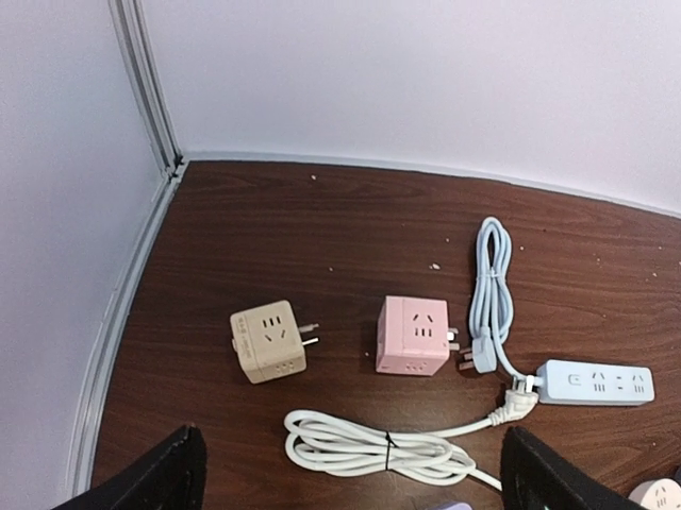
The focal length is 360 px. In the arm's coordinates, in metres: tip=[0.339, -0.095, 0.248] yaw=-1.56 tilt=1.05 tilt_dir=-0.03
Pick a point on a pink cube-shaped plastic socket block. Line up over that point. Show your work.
Pink cube-shaped plastic socket block: pixel (414, 335)
Going straight down, the gripper lands at: (333, 477)
Gap right in the picture ~ 0.067 m
Gap up in the picture ~ 0.121 m
Picture right, in the arm's axes = (cos(yaw), sin(yaw)) = (cos(-1.56), sin(-1.56)) = (0.011, -1.000)
Picture up, in the arm's axes = (-sin(yaw), cos(yaw)) = (1.000, 0.011)
Move = gap right * picture right + gap up * picture up = 0.067 * (0.011, -1.000) + 0.121 * (1.000, 0.011) = (0.122, -0.066) m
Goal = tip + move = (0.339, -0.095) + (0.122, -0.066) = (0.461, -0.161) m
Distance to move = sqrt(0.122**2 + (-0.066)**2) = 0.139 m
Already lined up (within 0.02 m)? 0.139 >= 0.02, so no
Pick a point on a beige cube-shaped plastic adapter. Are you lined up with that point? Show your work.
Beige cube-shaped plastic adapter: pixel (268, 340)
Going straight down, the gripper lands at: (333, 477)
Gap right in the picture ~ -0.061 m
Gap up in the picture ~ 0.112 m
Picture right, in the arm's axes = (cos(yaw), sin(yaw)) = (cos(-1.56), sin(-1.56)) = (0.011, -1.000)
Picture up, in the arm's axes = (-sin(yaw), cos(yaw)) = (1.000, 0.011)
Move = gap right * picture right + gap up * picture up = -0.061 * (0.011, -1.000) + 0.112 * (1.000, 0.011) = (0.111, 0.062) m
Goal = tip + move = (0.339, -0.095) + (0.111, 0.062) = (0.450, -0.033) m
Distance to move = sqrt(0.111**2 + 0.062**2) = 0.127 m
Lined up (within 0.02 m)? 0.127 >= 0.02, so no
